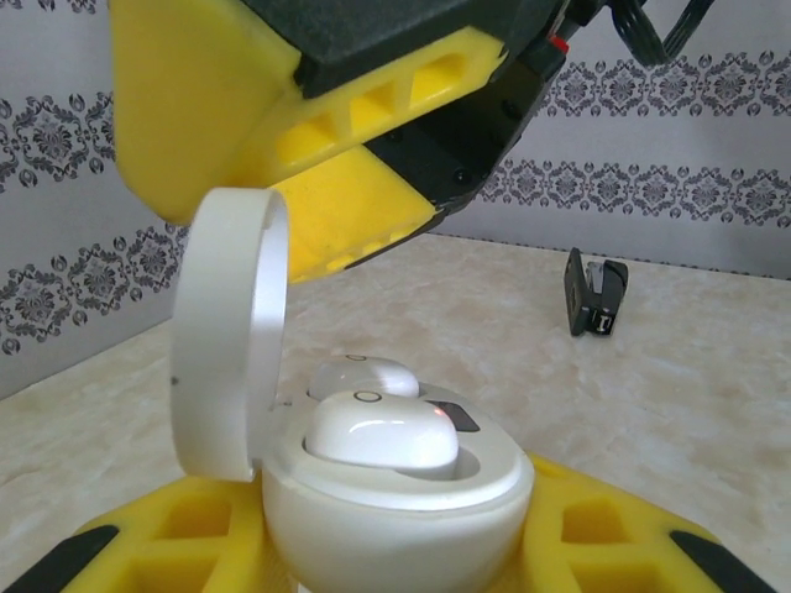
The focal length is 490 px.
(1) Between the claim that the lid is further left than the earbud at (x=372, y=429) and the claim that the earbud at (x=372, y=429) is further left than the lid, which is mistaken, the second claim or the first claim?
Solution: The second claim
(2) If you cropped inward from the left edge of this photo, which would be cut off first, the earbud at (x=372, y=429) or the lid?
Solution: The lid
